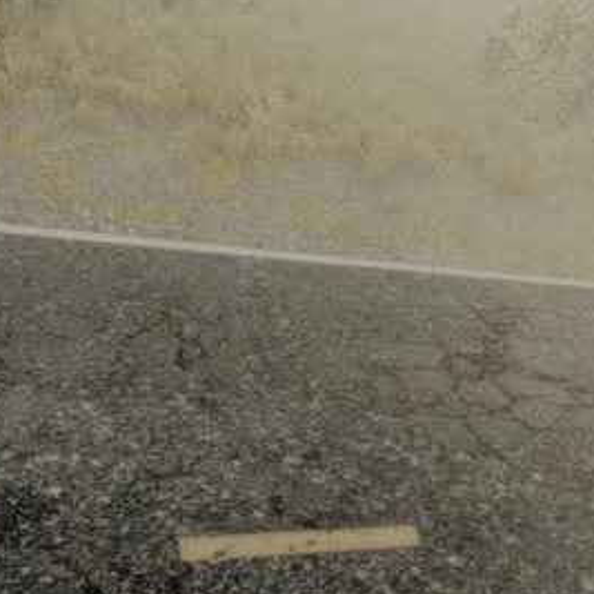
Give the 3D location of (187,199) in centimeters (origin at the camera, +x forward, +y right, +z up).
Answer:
(852, -123, 112)

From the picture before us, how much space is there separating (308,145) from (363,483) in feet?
19.1

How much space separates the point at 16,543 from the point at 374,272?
4.77 metres

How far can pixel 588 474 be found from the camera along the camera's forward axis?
243 inches

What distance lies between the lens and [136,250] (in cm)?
735

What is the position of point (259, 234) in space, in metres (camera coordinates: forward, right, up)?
(8.36, -0.40, 0.70)

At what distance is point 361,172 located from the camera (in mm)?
10297

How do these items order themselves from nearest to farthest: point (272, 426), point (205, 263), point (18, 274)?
point (272, 426), point (18, 274), point (205, 263)

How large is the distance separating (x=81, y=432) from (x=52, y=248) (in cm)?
237

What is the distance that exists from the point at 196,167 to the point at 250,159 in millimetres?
889

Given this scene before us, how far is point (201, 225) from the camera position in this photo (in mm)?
8108

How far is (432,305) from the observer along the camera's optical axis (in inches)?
306

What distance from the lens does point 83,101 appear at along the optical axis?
9.26m

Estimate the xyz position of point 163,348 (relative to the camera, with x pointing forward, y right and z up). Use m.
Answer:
(6.24, -1.12, -0.46)

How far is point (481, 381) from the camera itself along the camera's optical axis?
688cm

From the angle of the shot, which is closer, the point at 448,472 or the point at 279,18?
the point at 448,472

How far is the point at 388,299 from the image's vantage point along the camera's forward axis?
7.68 m

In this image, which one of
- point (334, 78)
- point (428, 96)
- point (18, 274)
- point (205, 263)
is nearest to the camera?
point (18, 274)

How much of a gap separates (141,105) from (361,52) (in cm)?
566

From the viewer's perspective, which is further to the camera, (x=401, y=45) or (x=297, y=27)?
(x=401, y=45)

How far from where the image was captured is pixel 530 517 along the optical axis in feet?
18.5

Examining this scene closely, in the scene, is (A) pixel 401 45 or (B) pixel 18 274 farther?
(A) pixel 401 45

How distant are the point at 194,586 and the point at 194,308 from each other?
284 centimetres
